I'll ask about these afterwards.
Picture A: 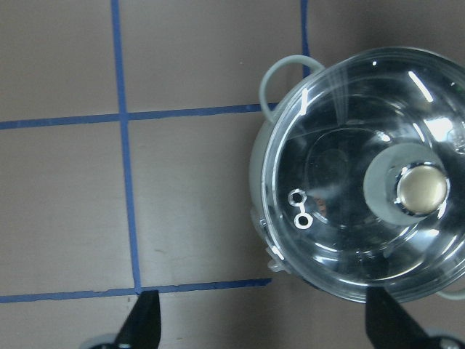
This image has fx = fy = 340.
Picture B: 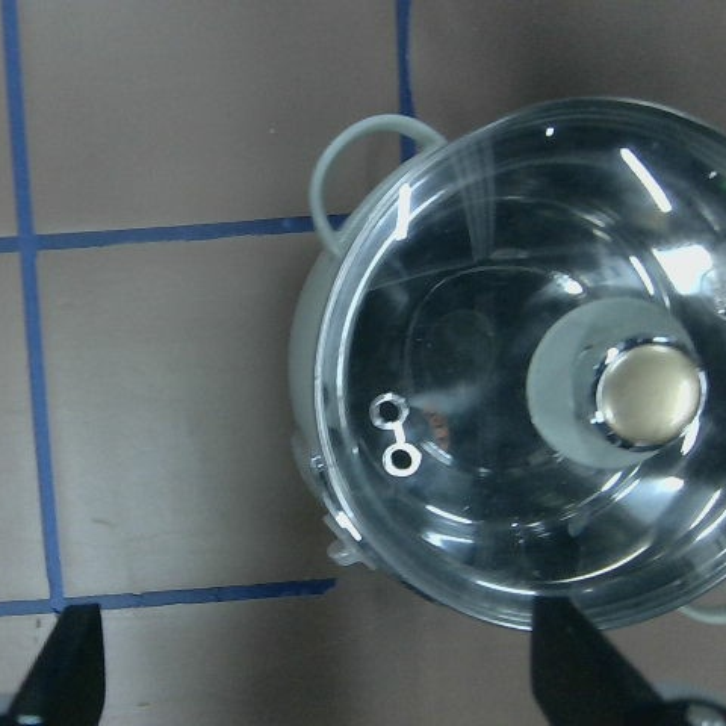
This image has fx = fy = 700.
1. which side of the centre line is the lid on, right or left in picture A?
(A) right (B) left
(A) right
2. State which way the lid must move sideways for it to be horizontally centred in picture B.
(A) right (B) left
(B) left
